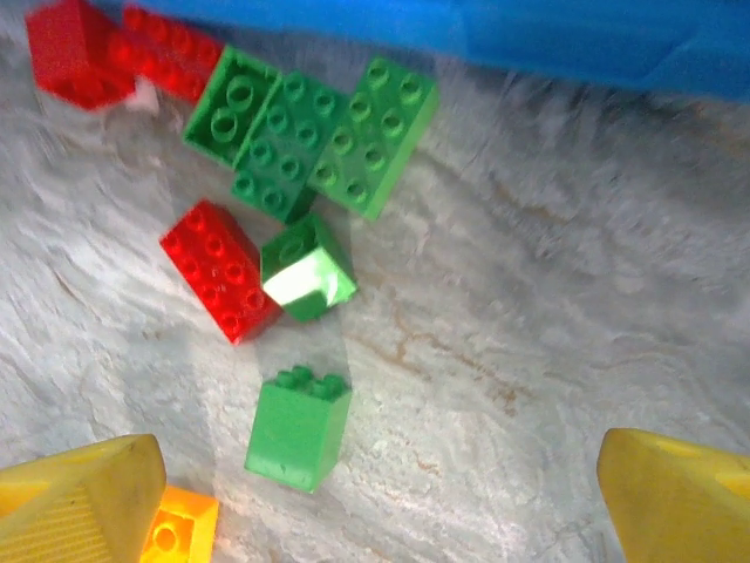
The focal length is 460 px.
Seen from the reverse side of a transparent slide of this photo, which side of the small red plastic brick near (206, 245) is the green brick near (391, 108) on: left or right?
A: left
B: right
Answer: A: left
Would the small red plastic brick near (206, 245) survive a crop that discards everything to the right of the gripper?
A: no
B: yes
Answer: B: yes
